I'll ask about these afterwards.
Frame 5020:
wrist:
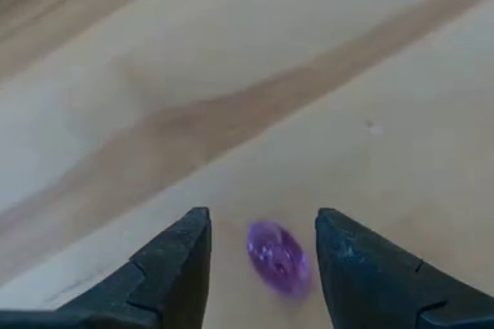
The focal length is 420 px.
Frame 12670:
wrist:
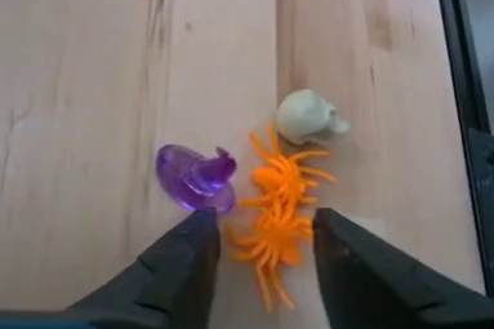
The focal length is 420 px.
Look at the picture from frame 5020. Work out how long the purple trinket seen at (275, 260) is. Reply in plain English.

2.5 centimeters.

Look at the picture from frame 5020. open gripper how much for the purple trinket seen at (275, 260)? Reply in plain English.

About 1.5 centimeters, judging by the image.

